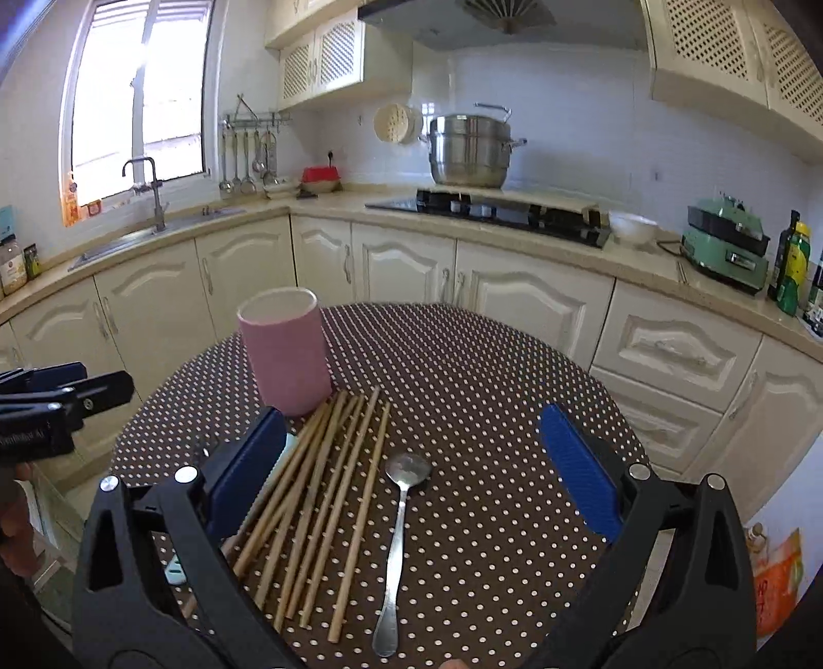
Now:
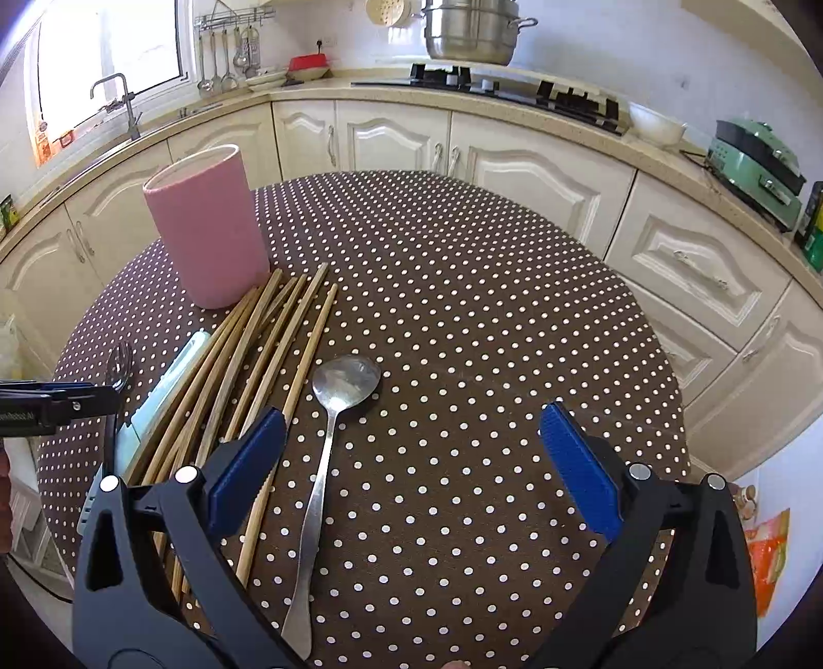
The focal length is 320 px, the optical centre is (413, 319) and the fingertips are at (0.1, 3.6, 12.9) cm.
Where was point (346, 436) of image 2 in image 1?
[412, 503]
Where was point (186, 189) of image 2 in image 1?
[279, 328]
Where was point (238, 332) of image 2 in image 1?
[320, 436]
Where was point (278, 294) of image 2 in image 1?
[345, 409]
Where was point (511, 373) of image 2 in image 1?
[517, 458]
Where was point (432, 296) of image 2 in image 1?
[459, 409]
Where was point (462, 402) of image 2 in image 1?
[486, 478]
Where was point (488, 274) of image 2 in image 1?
[498, 392]
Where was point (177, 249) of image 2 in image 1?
[267, 370]
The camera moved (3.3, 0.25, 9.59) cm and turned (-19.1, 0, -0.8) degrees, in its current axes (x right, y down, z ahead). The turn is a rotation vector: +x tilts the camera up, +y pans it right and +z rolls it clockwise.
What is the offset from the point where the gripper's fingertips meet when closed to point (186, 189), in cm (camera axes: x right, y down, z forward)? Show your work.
In image 1: (279, 328)
Lens distortion: too large to triangulate
Depth by eye ≈ 14.8 cm
Right of the camera ≈ -14.0 cm
Down from the camera ≈ -8.0 cm
Offset = (right, down, depth) - fingertips = (-14.0, -8.0, 14.8) - (0.1, 3.6, 12.9) = (-14.1, -11.6, 1.9) cm
If I closed now, would that point be between the fingertips? no
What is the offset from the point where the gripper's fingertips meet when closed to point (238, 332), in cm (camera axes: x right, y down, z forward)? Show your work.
In image 1: (320, 436)
Lens distortion: too large to triangulate
Depth by eye ≈ 19.7 cm
Right of the camera ≈ -12.1 cm
Down from the camera ≈ 0.9 cm
Offset = (right, down, depth) - fingertips = (-12.1, 0.9, 19.7) - (0.1, 3.6, 12.9) = (-12.2, -2.7, 6.8) cm
If I closed now, would that point be between the fingertips? no
